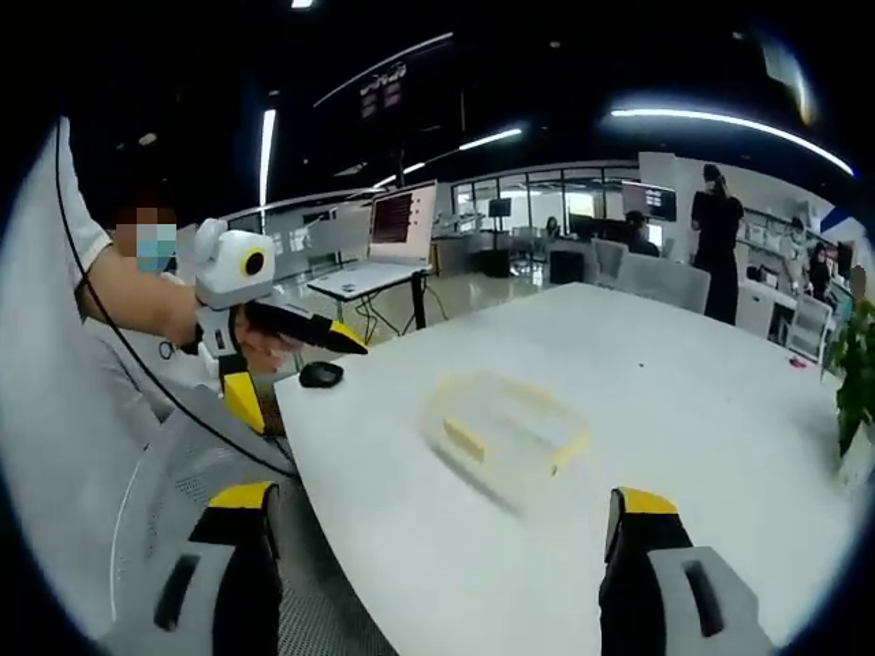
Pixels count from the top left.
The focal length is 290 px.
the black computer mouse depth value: 51.8cm
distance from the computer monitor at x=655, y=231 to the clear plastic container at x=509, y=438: 290.6cm
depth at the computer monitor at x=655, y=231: 203.7cm
